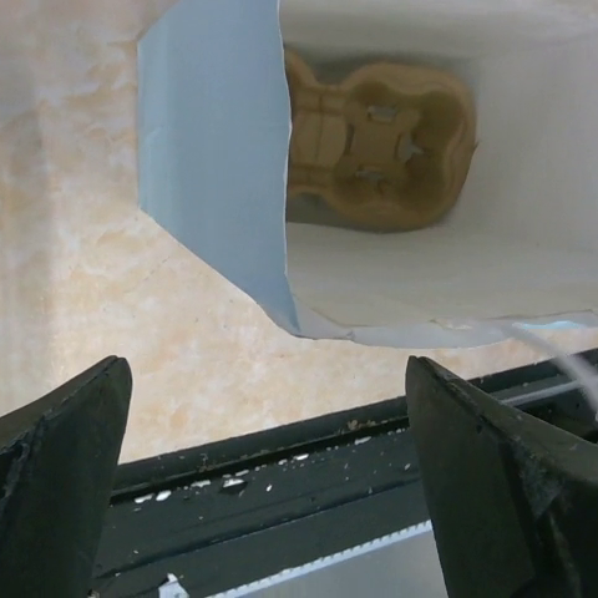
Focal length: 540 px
The brown cup carrier lies to the gripper's right.
The distance between the lens and the brown cup carrier is 39cm.
